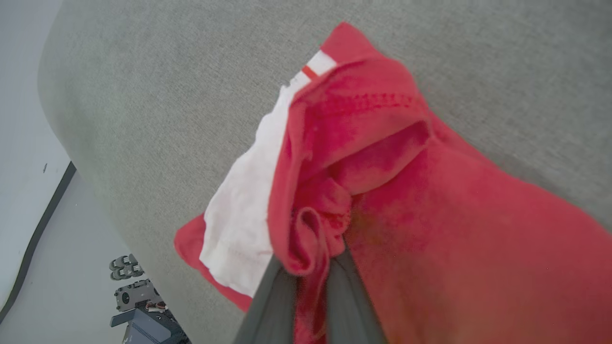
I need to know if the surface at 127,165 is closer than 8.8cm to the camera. No.
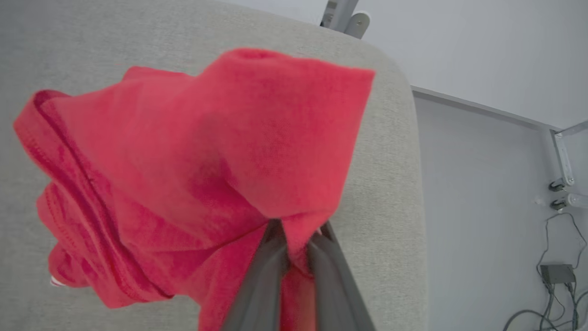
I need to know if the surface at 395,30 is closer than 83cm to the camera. Yes.
